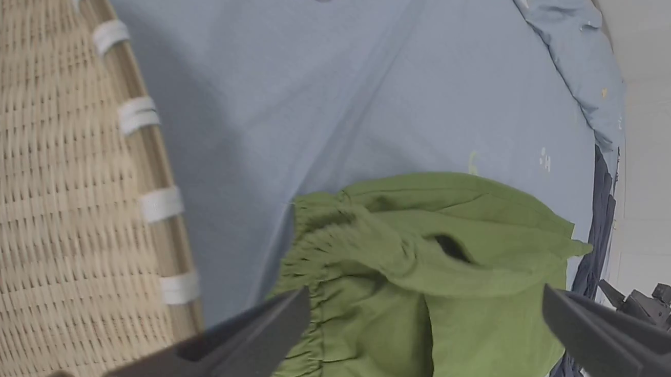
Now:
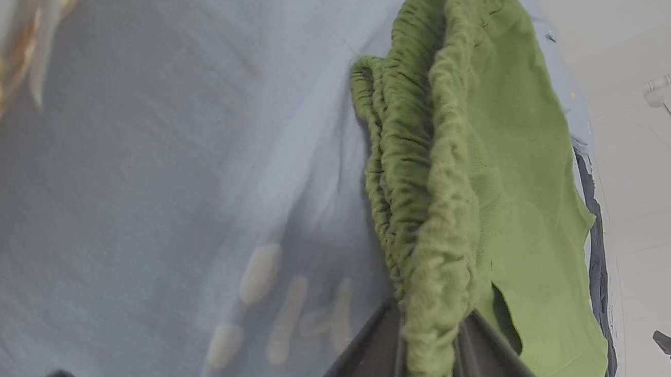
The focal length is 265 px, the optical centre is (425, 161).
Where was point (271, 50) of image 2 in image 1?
[238, 209]
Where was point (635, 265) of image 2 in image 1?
[636, 267]
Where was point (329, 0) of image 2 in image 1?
[281, 131]
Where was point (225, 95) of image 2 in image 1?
[217, 253]
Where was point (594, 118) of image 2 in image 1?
[635, 104]
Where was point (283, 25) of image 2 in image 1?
[243, 182]
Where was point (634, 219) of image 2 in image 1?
[648, 221]
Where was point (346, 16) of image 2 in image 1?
[298, 140]
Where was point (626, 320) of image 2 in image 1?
hidden
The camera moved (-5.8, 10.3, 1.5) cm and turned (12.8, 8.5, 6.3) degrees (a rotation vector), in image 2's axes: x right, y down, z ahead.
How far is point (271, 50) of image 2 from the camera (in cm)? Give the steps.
Match in image 1: (238, 209)
Lens distortion: too large to triangulate
Depth ≈ 8.3 cm
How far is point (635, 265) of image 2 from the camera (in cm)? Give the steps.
Match in image 1: (636, 267)
Lens distortion: too large to triangulate
Depth ≈ 77.2 cm
